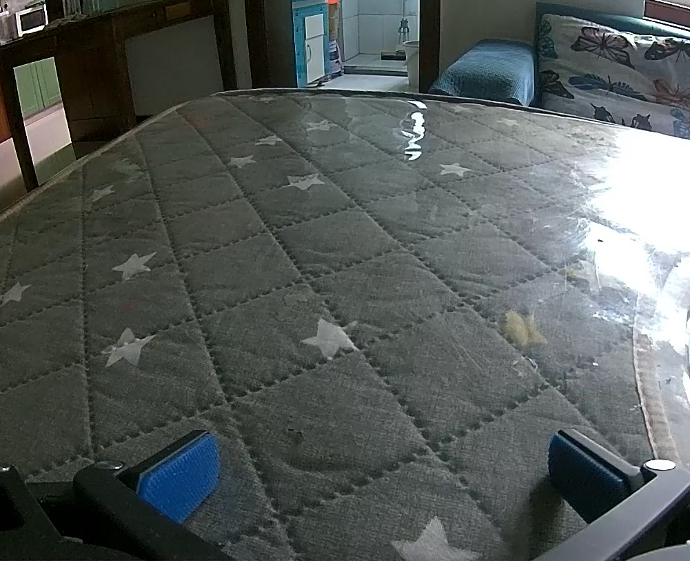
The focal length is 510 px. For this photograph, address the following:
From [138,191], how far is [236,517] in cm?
26.5

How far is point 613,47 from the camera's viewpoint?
4.562ft

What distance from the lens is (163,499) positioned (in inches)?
4.14

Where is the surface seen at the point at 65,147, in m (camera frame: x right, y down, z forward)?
(-1.681, -0.805, 2.683)

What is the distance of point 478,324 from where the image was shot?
20.2 centimetres

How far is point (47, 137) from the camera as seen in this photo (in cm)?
290.9

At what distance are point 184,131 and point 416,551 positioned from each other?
16.38 inches

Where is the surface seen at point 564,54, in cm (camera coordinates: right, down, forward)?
(70.8, -75.6, 146.8)

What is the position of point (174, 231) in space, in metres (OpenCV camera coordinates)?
(-0.098, -0.028, 0.281)

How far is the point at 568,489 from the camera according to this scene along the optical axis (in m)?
0.12

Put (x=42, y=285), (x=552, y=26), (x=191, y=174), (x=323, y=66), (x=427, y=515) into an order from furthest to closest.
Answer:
(x=323, y=66) → (x=552, y=26) → (x=191, y=174) → (x=42, y=285) → (x=427, y=515)

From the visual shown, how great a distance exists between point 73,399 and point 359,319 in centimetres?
12.0

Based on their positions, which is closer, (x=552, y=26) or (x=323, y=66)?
(x=552, y=26)

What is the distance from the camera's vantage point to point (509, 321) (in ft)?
0.66

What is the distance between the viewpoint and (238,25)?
2103 millimetres

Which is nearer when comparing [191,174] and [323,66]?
[191,174]

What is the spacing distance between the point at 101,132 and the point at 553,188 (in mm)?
2943

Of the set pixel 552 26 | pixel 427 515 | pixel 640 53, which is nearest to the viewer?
pixel 427 515

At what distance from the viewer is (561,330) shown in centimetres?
19.6

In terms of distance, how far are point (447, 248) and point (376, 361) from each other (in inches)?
3.44

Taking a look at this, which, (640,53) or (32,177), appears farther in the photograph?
(32,177)

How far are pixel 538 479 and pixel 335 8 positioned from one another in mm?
3769

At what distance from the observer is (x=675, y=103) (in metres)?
1.35
